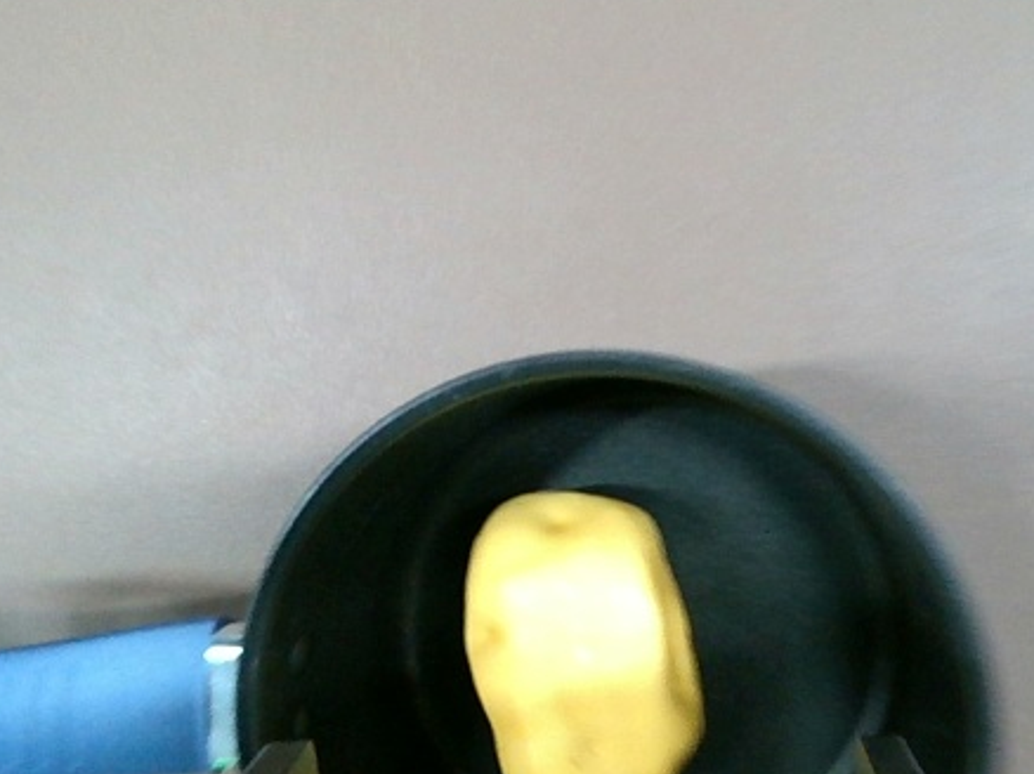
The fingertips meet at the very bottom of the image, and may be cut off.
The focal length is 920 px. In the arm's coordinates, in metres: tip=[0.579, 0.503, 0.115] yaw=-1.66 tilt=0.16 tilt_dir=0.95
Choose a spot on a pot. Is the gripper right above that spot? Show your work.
Pot: pixel (362, 536)
Going straight down, the gripper lands at: (630, 664)
Gap right in the picture ≈ -0.073 m
Gap up in the picture ≈ 0.028 m
Picture right, in the arm's axes = (cos(yaw), sin(yaw)) = (cos(-1.66), sin(-1.66)) = (-0.089, -0.996)
Picture up, in the arm's axes = (-sin(yaw), cos(yaw)) = (0.996, -0.089)
Move = gap right · picture right + gap up · picture up = -0.073 · (-0.089, -0.996) + 0.028 · (0.996, -0.089) = (0.034, 0.070) m
New position = tip + move = (0.579, 0.503) + (0.034, 0.070) = (0.613, 0.573) m
Length of the move = √(0.034² + 0.070²) = 0.078 m
Lined up (within 0.02 m)? 0.078 ≥ 0.02, so no
